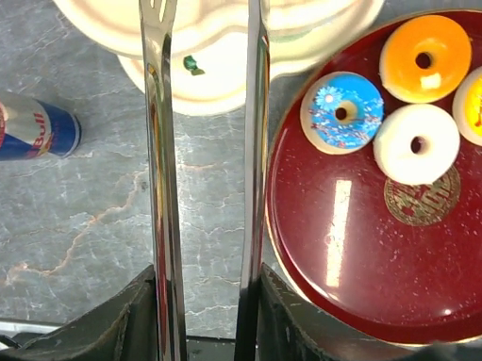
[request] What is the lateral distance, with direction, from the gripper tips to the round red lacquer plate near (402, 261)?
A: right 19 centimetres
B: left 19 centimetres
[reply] A
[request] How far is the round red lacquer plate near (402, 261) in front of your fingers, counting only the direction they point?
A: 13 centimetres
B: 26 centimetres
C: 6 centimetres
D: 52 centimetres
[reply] A
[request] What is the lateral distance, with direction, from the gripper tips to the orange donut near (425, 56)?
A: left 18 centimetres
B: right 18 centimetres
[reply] B
